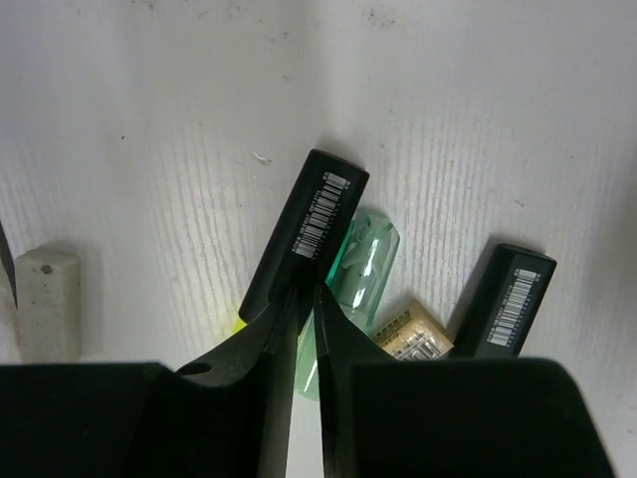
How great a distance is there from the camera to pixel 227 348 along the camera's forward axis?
88 millimetres

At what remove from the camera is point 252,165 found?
151 millimetres

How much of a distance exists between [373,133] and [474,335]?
0.09 meters

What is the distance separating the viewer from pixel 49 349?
171 mm

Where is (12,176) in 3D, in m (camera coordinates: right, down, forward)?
(-0.125, -0.026, 0.157)

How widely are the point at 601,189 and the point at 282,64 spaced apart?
12.8 cm

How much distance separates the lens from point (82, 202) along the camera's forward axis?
0.523 ft

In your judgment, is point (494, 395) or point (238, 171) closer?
point (494, 395)

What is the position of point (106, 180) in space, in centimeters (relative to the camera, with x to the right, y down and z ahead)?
(-8.6, -2.4, 15.6)

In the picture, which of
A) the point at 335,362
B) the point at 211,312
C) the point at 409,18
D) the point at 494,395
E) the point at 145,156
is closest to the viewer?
the point at 494,395

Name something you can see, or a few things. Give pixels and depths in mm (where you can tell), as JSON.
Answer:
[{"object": "tan tag", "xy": [410, 335], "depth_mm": 160}, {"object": "clear green highlighter", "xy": [360, 261]}, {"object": "white eraser", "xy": [46, 304], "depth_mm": 163}, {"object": "barcode", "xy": [317, 221], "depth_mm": 141}]

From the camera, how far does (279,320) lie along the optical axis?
0.11 m

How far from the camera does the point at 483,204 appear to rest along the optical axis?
152 mm

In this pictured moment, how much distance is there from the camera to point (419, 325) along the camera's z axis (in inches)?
6.22

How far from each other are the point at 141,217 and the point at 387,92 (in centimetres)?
10.8

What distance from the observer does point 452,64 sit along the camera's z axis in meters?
0.14

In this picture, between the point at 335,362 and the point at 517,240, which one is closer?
the point at 335,362

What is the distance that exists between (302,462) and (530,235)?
156mm
